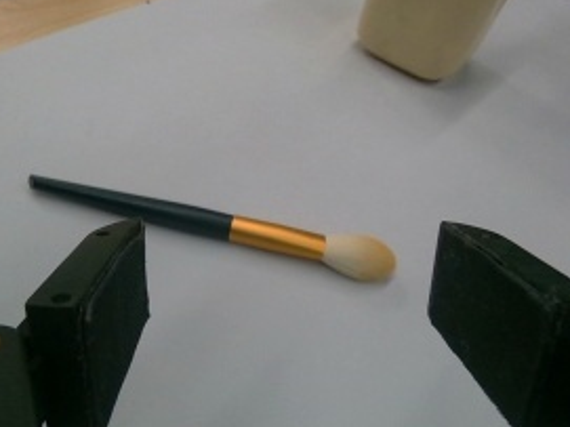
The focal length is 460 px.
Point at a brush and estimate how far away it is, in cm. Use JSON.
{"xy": [356, 255], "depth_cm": 21.6}
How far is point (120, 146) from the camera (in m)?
0.26
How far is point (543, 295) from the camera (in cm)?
7.2
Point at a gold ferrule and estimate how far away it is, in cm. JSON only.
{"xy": [268, 236], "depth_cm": 22.1}
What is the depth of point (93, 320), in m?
0.07
